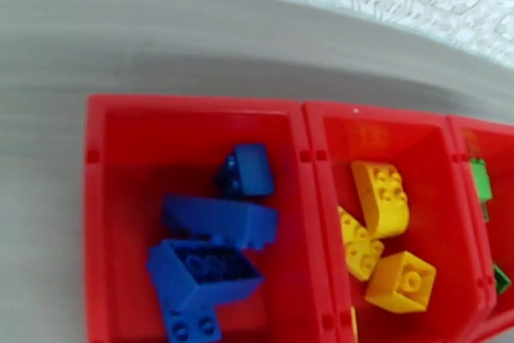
How wide is the blue brick seen at (194, 274) from the gripper's point of view? A rough figure will do. Write numbers in words.
=> Thirty-six millimetres
Is it the blue brick seen at (194, 274) or the blue lego seen at (245, 176) that's closer to the camera?
=> The blue brick
length the blue brick seen at (194, 274) please
A rough figure will do. Write numbers in words.
=> Sixty-two millimetres
